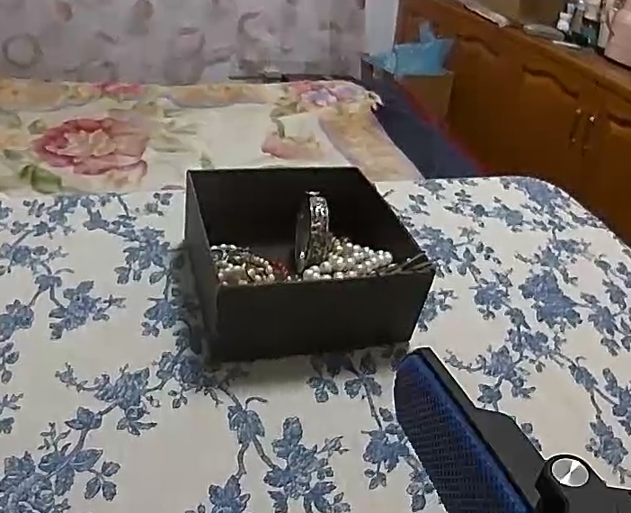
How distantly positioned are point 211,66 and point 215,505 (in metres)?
2.135

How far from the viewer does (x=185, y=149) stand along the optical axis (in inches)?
45.49

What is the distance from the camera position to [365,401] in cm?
30.5

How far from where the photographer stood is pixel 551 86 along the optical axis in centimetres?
159.2

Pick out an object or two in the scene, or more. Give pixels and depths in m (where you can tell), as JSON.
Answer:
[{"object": "cloth-covered table", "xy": [84, 490], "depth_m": 0.225}, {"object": "bed", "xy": [103, 139], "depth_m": 1.132}, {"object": "cabinet", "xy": [597, 122], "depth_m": 1.445}, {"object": "box", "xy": [306, 274]}]

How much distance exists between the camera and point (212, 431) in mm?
270

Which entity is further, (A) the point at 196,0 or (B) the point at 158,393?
(A) the point at 196,0

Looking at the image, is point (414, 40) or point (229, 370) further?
point (414, 40)

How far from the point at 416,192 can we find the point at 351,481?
1.045 feet

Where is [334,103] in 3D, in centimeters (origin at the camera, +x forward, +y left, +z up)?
(147.9, -6.2, 41.1)

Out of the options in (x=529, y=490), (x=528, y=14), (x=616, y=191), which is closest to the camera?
(x=529, y=490)

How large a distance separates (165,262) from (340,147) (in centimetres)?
94.2

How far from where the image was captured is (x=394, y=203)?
0.496 metres

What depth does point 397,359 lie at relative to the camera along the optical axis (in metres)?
0.337

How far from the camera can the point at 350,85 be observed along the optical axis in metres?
1.586

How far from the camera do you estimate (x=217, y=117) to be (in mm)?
1314

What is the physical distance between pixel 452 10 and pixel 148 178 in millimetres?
1514

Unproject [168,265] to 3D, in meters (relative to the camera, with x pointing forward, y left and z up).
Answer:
(0.372, 0.101, -0.007)
